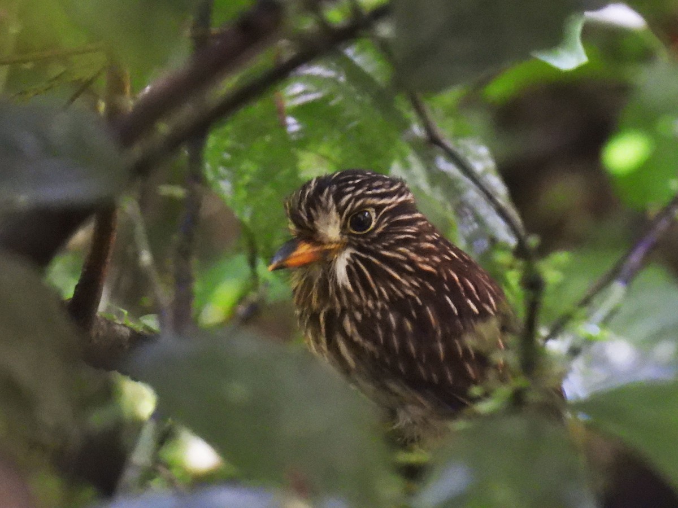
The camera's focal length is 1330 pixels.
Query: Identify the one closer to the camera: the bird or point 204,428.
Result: point 204,428
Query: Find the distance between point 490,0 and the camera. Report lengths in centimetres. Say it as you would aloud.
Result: twenty-one centimetres
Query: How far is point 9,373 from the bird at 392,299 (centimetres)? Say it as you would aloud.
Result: twenty-two centimetres
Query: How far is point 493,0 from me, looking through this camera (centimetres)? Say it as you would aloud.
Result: twenty-one centimetres
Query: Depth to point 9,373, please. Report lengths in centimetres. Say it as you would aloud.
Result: twenty-one centimetres
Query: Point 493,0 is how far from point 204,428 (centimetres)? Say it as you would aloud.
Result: eight centimetres
